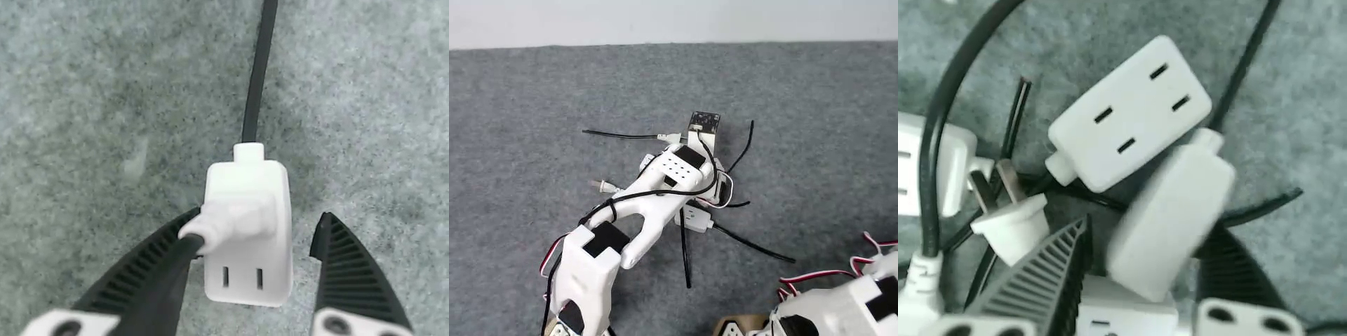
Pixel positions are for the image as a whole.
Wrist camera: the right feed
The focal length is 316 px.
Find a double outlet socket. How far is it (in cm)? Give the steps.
Location: (1130, 115)
Edges: (1053, 176), (1190, 70)
Apparent size = sqrt((1190 - 1053)**2 + (176 - 70)**2) = 173 px
Real size ~ 5.7 cm
Distance = focal length * real size / apparent size = 316 * 5.7 / 173 = 10.4 cm
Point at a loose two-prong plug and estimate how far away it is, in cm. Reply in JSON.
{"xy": [1011, 222], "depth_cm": 10.1}
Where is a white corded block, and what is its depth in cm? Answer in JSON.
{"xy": [1173, 213], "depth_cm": 10.1}
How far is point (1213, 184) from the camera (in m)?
0.100
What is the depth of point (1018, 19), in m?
0.108
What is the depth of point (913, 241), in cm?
12.1
